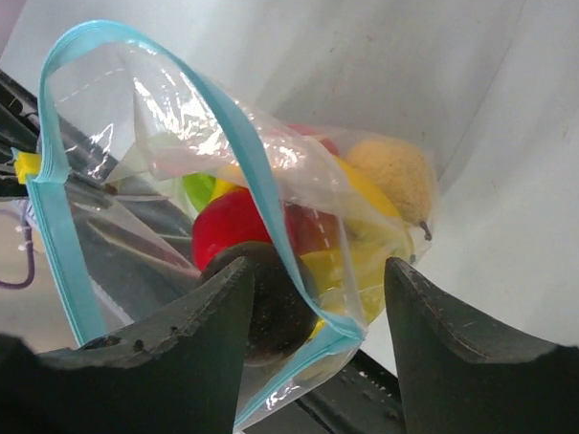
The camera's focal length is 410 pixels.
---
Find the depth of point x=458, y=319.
85 millimetres

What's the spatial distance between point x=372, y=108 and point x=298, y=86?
82 millimetres

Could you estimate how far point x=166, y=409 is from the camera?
65 millimetres

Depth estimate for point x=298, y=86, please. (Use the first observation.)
401 millimetres

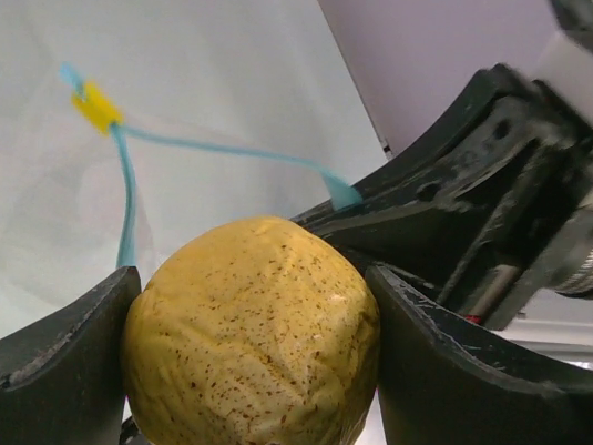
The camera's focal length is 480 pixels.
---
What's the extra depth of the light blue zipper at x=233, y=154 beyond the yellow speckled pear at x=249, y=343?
411 millimetres

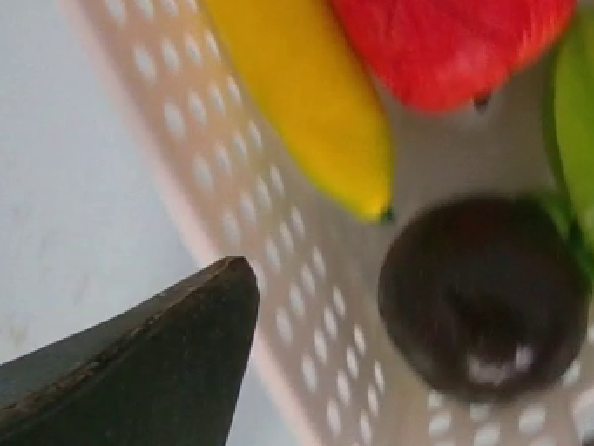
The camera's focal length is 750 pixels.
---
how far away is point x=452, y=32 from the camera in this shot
188 millimetres

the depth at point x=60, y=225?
285 millimetres

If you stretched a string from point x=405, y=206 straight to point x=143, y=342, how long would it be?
161 millimetres

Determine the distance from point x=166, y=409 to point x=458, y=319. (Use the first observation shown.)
59 millimetres

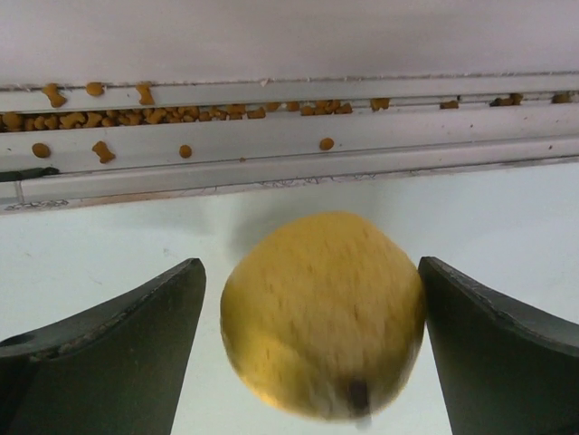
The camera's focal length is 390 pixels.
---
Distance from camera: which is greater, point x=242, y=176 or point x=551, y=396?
Point x=242, y=176

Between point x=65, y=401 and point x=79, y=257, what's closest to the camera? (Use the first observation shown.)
Point x=65, y=401

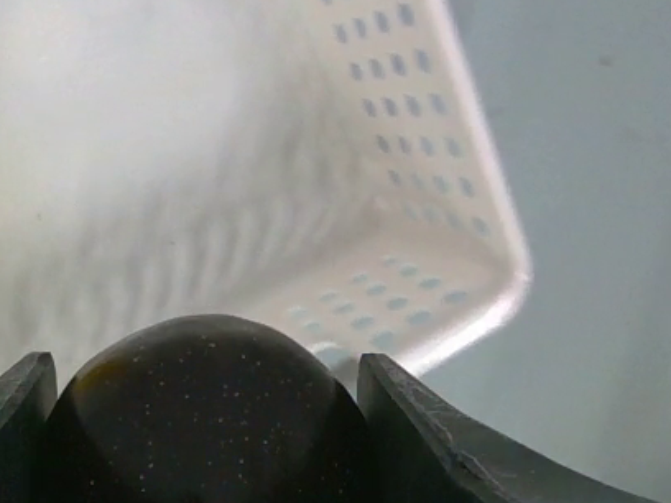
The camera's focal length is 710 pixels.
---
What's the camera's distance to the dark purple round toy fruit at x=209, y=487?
105 millimetres

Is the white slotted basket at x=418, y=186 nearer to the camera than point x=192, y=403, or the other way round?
Point x=192, y=403

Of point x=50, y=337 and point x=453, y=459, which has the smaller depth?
Point x=453, y=459

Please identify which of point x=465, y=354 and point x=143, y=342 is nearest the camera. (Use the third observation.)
Point x=143, y=342

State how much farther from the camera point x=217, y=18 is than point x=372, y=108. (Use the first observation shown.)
95 millimetres

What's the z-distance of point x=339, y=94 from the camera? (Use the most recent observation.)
295 millimetres

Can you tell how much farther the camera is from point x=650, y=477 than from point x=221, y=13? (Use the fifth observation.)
138 millimetres

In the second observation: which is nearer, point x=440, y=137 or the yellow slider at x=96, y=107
Point x=440, y=137

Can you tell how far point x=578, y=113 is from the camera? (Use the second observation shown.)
173 millimetres

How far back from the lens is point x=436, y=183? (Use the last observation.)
266 millimetres

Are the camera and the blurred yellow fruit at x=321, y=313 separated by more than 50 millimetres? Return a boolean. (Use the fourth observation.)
True

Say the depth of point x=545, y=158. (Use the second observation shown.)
166 millimetres

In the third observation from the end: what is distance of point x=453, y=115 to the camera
246 millimetres

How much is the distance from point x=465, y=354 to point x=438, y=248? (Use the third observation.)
31 millimetres

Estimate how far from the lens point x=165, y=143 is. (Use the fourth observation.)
200 millimetres

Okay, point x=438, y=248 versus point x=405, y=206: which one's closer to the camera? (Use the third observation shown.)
Point x=438, y=248

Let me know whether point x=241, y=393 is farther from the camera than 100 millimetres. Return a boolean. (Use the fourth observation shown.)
True

